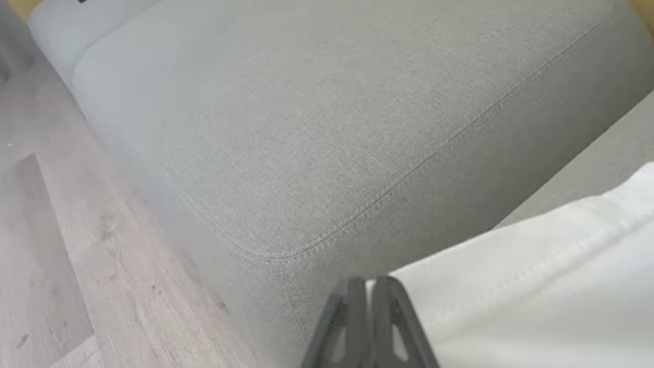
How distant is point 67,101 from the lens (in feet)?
7.845

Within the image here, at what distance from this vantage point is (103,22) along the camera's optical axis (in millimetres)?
1415

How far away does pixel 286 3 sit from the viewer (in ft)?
3.025

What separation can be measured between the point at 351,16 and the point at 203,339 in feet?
1.917

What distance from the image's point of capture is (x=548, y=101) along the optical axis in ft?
1.787

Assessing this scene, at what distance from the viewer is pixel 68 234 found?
1.435 m

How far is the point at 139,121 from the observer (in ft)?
2.743

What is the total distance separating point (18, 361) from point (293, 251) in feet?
2.989

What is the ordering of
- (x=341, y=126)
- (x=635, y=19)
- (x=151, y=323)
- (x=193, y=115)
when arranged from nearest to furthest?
(x=341, y=126) → (x=635, y=19) → (x=193, y=115) → (x=151, y=323)

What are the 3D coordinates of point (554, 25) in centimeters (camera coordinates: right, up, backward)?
(24.6, 17.2, -58.1)

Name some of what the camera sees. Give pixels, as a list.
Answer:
- white sleeve (627, 355)

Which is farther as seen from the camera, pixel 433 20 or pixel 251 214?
pixel 433 20

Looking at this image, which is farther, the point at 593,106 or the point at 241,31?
the point at 241,31

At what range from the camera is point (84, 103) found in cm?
118.9

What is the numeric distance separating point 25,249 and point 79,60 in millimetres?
542

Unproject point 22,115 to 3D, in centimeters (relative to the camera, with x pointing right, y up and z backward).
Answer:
(-136.3, 30.3, -251.3)

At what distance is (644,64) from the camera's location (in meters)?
0.610

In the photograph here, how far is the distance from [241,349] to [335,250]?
0.469 metres
